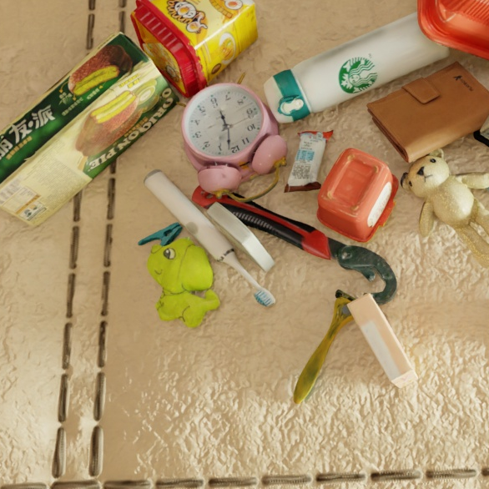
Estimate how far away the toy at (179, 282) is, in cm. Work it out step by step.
Edge pixels: (174, 240), (195, 327)
Actual size across the line of sight: about 10.3 cm
Size in pixels = sqrt((195 - 174)^2 + (327 - 240)^2) = 89 px
Focal length: about 770 px
Depth = focal length * actual size / size in pixels = 770 * 10.3 / 89 = 89.1 cm
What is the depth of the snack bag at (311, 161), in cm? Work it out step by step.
Edge pixels: (315, 131), (301, 191)
Actual size across the line of sight: about 7.3 cm
Size in pixels = sqrt((315 - 301)^2 + (191 - 131)^2) = 62 px
Depth = focal length * actual size / size in pixels = 770 * 7.3 / 62 = 90.7 cm
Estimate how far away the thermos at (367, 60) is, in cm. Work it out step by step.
Edge pixels: (269, 107), (429, 38)
Actual size across the line of sight: about 21.0 cm
Size in pixels = sqrt((429 - 269)^2 + (107 - 38)^2) = 174 px
Depth = focal length * actual size / size in pixels = 770 * 21.0 / 174 = 92.9 cm
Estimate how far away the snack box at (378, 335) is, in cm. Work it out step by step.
Edge pixels: (357, 297), (408, 384)
Actual size across the line of sight: about 10.2 cm
Size in pixels = sqrt((408 - 357)^2 + (384 - 297)^2) = 101 px
Depth = focal length * actual size / size in pixels = 770 * 10.2 / 101 = 77.8 cm
